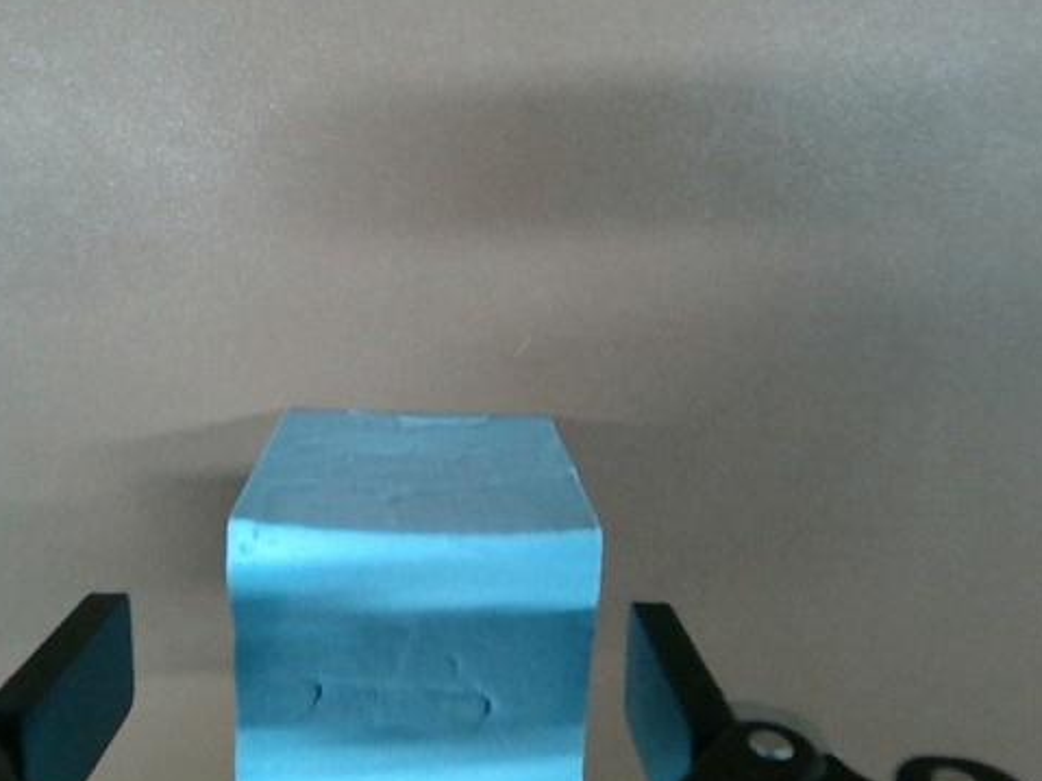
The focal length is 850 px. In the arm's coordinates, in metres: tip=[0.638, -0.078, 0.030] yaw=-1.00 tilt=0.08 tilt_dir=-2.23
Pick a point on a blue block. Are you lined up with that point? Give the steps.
Blue block: at (407, 662)
Going straight down, the gripper lands at: (380, 650)
Offset right in the image ≈ 0.006 m
Offset up in the image ≈ 0.015 m
Image right, in the arm's axes = (cos(yaw), sin(yaw)) = (cos(-1.00), sin(-1.00)) = (0.540, -0.841)
Image up, in the arm's axes = (-sin(yaw), cos(yaw)) = (0.841, 0.540)
Move = offset right × image right + offset up × image up = 0.006 × (0.540, -0.841) + 0.015 × (0.841, 0.540) = (0.016, 0.003) m
Target = tip + move = (0.638, -0.078) + (0.016, 0.003) = (0.654, -0.075) m
Distance to move = √(0.016² + 0.003²) = 0.016 m
Lined up (within 0.02 m)? 0.016 < 0.02, so yes
